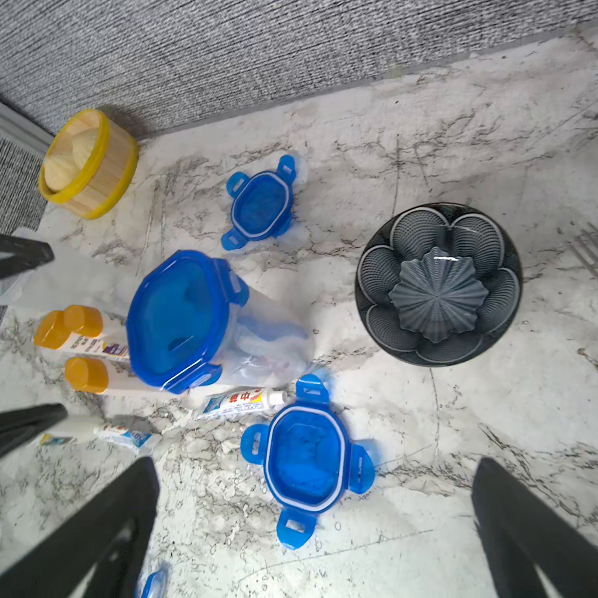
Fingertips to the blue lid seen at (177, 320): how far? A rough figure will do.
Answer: 0.17 meters.
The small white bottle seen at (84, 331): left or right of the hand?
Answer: Left.
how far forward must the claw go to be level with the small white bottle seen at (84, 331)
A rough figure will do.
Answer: 0.20 meters.
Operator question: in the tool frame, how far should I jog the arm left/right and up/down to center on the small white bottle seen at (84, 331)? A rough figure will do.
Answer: Left 0.22 meters and down 0.08 meters.
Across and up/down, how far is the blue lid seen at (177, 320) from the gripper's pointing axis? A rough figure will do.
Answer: Left 0.10 meters and down 0.03 meters.
